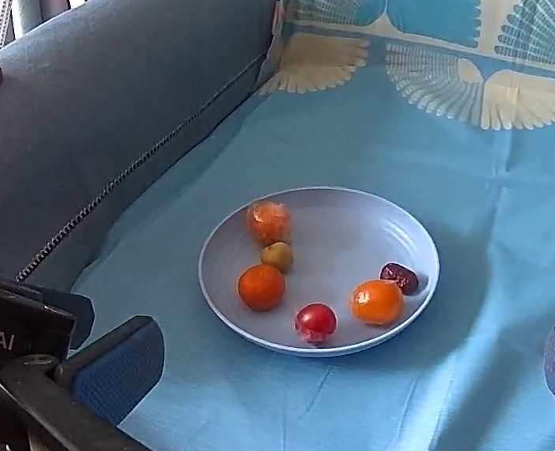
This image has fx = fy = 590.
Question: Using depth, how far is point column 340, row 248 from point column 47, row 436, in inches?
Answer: Going straight from point column 340, row 248 to point column 47, row 436 covers 17.9 in.

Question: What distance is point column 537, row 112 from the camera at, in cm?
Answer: The estimated depth of point column 537, row 112 from the camera is 67.9 cm.

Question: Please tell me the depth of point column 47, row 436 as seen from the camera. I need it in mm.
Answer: The depth of point column 47, row 436 is 75 mm.

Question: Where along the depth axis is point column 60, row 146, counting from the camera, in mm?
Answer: The estimated depth of point column 60, row 146 from the camera is 494 mm.

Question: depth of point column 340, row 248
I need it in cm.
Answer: The depth of point column 340, row 248 is 52.1 cm.

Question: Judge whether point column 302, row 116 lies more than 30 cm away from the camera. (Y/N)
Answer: Y

